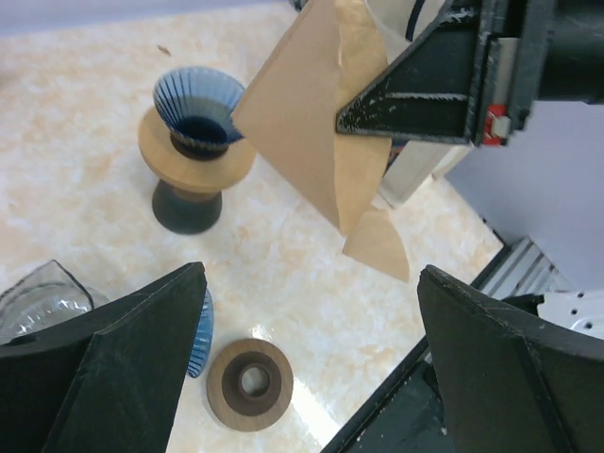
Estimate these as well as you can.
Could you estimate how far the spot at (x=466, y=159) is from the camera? Maybe 75.0 cm.
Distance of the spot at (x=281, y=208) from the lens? 56.2 cm from the camera.
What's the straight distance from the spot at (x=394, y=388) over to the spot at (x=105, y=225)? 43.0 cm or so.
